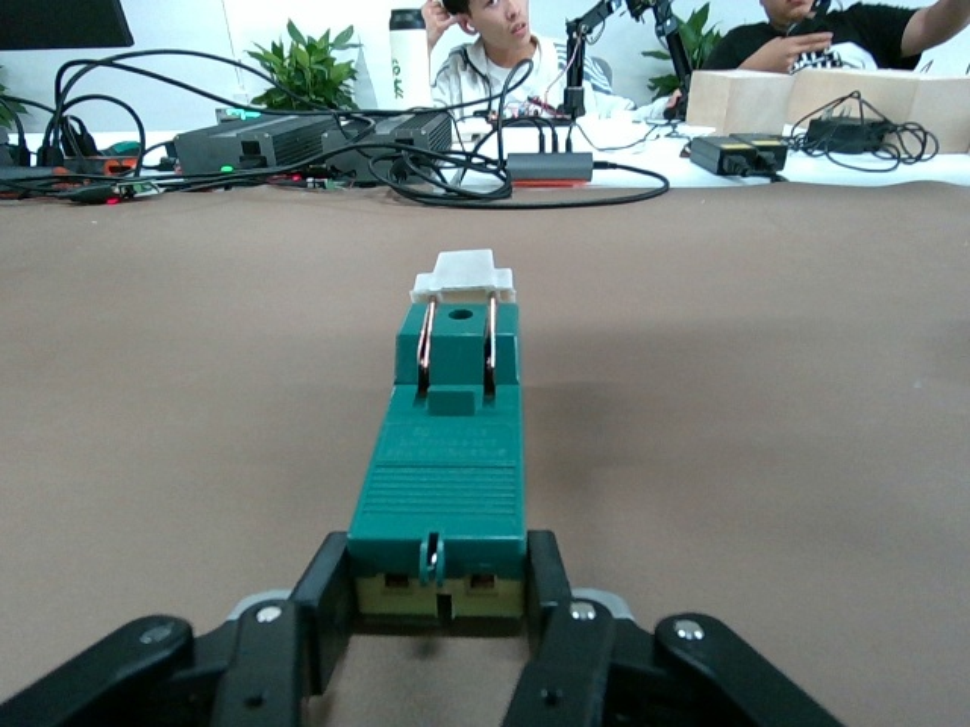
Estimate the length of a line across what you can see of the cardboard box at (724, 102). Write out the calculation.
Physical size ≈ 15.9 cm
Opposite edges: (688, 102), (787, 102)
Apparent size = 787 − 688 = 99 px
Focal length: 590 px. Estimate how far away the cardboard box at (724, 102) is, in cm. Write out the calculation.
Distance = focal length × physical size / apparent size = 590 × 15.9 / 99 = 94.8 cm
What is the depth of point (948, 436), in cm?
21.5
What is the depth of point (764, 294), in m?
0.343
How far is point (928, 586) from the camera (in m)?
0.157
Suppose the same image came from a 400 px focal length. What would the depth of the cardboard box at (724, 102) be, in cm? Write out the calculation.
Distance = focal length × physical size / apparent size = 400 × 15.9 / 99 = 64.2 cm
